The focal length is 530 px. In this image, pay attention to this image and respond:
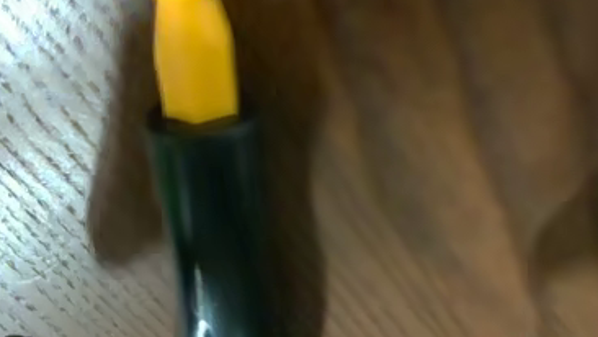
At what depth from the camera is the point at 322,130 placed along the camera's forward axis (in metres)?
0.09

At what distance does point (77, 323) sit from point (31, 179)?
0.04m

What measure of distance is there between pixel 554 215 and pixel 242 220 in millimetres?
61

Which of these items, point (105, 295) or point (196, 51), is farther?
point (105, 295)

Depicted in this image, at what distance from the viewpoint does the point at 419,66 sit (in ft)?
0.29

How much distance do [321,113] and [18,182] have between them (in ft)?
0.19

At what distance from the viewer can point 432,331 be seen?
11.9 centimetres

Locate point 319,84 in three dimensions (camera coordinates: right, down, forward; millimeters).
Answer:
(3, -14, 88)

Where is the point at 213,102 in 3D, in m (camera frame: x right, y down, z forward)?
(-0.012, -0.009, 0.076)

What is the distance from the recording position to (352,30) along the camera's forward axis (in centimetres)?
8.4

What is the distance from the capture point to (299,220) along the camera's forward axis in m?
0.10

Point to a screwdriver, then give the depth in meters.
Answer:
(219, 295), 0.088 meters

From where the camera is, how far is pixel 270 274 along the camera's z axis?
0.09 meters

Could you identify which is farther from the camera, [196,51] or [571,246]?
[571,246]

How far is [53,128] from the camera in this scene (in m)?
0.09

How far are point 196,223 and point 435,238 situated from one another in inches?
1.92

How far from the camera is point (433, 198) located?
10.0 centimetres
